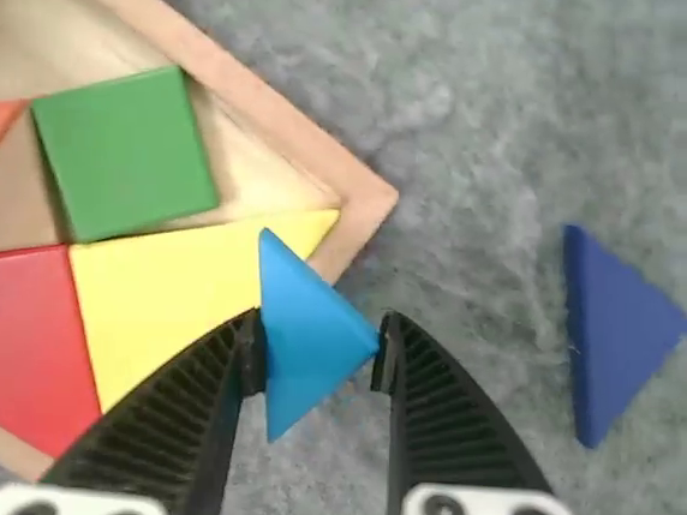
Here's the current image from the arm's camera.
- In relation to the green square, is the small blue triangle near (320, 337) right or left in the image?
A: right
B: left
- A
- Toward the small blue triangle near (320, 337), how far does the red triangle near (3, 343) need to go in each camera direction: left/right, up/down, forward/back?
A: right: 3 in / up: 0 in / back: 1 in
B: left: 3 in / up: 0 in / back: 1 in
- A
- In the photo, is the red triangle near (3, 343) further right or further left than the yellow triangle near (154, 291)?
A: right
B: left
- B
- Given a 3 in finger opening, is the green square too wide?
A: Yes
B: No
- B
